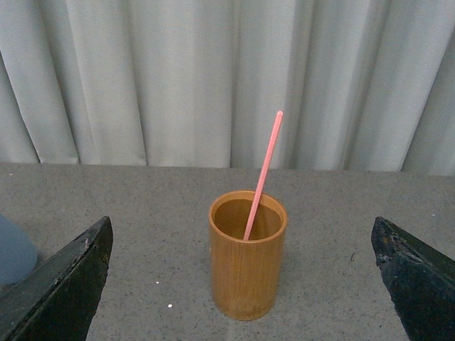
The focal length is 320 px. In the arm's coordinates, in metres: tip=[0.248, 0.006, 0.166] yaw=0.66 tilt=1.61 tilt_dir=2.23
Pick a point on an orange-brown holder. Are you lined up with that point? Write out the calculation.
Orange-brown holder: at (246, 266)
Going straight down, the gripper lands: below the picture
Offset right in the picture: about 0.023 m
Offset up in the picture: about 0.150 m
Picture right, in the arm's axes = (cos(yaw), sin(yaw)) = (cos(0.66), sin(0.66)) = (0.790, 0.613)
Picture up, in the arm's axes = (-sin(yaw), cos(yaw)) = (-0.613, 0.790)
Move = offset right * picture right + offset up * picture up = 0.023 * (0.790, 0.613) + 0.150 * (-0.613, 0.790) = (-0.074, 0.133) m
Goal = tip + move = (0.248, 0.006) + (-0.074, 0.133) = (0.174, 0.139) m
Length of the move = sqrt((-0.074)^2 + 0.133^2) = 0.152 m
Lined up (within 0.02 m)? 0.152 >= 0.02, so no
